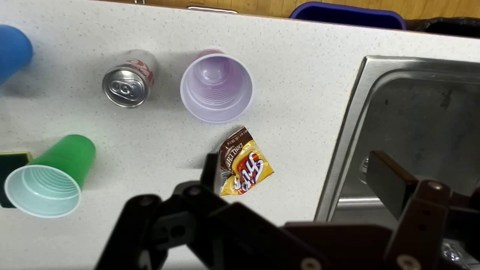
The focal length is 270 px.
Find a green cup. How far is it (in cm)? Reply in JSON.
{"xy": [44, 185], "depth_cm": 40.9}
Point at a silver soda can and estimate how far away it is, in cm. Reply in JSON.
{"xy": [129, 79], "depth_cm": 33.9}
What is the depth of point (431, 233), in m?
0.082
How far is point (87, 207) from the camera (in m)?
0.555
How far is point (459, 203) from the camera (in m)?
0.113
